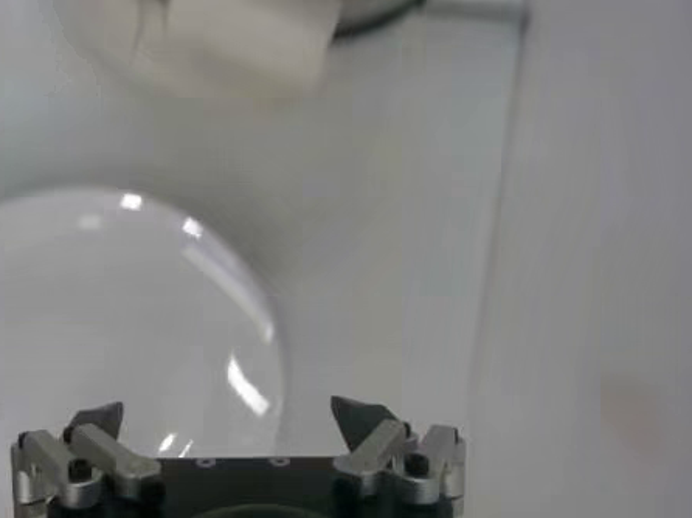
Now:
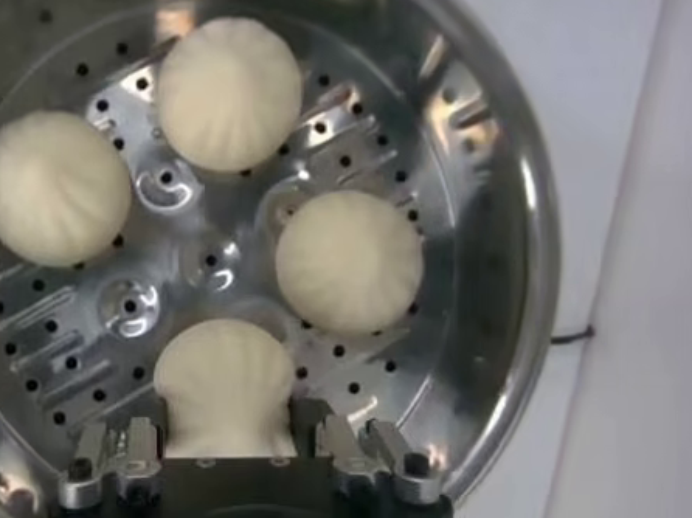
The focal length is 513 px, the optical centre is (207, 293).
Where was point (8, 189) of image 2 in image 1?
out of view
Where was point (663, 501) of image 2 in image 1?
[599, 113]
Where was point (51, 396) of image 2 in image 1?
out of view
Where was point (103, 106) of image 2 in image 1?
out of view
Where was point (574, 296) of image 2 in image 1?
out of view
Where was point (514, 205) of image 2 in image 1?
out of view
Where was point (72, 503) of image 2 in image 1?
on the gripper
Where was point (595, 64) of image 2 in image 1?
out of view
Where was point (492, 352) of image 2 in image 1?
out of view
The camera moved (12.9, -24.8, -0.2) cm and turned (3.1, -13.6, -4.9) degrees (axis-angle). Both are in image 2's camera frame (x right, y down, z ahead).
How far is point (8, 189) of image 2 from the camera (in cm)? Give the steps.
In image 1: out of view, so can't triangulate
Depth by eye ≈ 23.8 cm
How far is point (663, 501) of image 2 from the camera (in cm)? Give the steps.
In image 1: (599, 113)
Lens distortion: small
Without the rotation = (599, 113) rotated by (-3.1, 13.6, 4.9) degrees = (847, 149)
Parallax in y = 149 − 501 = -352 px
Pixels from centre = 149 − 293 = -144 px
Depth = (focal length × move down − pixels from centre × move ahead) / parallax = (513 × (-24.8) − (-144) × (-0.2)) / (-352) = (-12722.4 − 28.8) / (-352) = -12751.2 / (-352) = 36.2 cm
